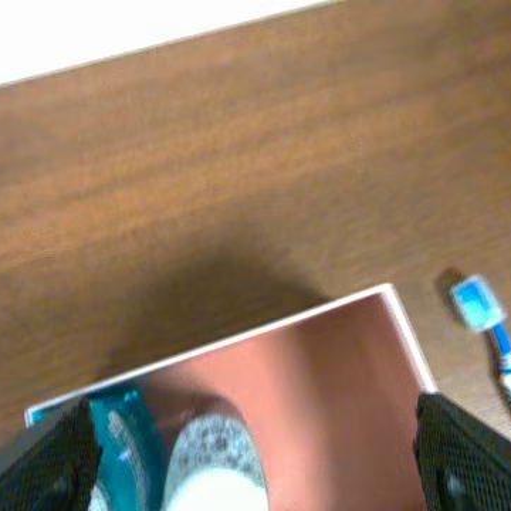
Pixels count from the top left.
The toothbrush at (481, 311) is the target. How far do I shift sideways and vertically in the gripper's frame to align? right 159 mm; down 108 mm
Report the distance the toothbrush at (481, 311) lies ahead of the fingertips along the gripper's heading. about 208 mm
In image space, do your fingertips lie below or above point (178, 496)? above
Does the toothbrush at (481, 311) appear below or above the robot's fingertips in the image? above
